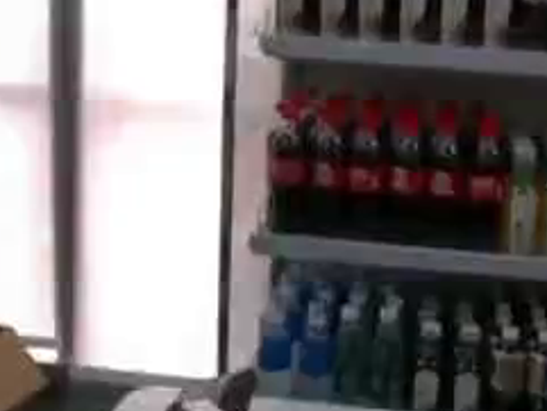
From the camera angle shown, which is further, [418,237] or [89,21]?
[89,21]

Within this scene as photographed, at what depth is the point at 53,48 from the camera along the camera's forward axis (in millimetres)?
2031

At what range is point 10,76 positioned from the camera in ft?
6.950

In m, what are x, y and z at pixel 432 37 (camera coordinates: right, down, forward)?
(0.285, -0.299, 1.307)

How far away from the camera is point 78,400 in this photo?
2203 mm

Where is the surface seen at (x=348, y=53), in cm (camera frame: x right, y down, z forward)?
(13.3, -26.3, 129.0)

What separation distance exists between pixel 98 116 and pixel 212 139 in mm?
319

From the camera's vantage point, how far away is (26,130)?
2.142 meters

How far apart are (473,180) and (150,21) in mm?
1061

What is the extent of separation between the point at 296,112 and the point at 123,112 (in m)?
0.820

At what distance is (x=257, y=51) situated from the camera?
4.571 feet

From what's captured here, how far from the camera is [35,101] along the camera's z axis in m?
2.116

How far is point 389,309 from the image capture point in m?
1.379

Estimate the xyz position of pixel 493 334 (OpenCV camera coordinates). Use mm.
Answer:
(409, 239, 1349)

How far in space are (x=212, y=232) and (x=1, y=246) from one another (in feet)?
2.055

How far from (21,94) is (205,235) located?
0.627m

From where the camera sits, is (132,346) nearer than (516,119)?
No

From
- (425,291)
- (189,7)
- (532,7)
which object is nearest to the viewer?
(532,7)

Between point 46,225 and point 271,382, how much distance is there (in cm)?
103.2

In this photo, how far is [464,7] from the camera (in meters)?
1.265

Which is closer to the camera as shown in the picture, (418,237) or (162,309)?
(418,237)

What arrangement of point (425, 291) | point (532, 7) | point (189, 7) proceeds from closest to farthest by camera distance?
point (532, 7)
point (425, 291)
point (189, 7)

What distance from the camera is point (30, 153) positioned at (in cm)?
215.1
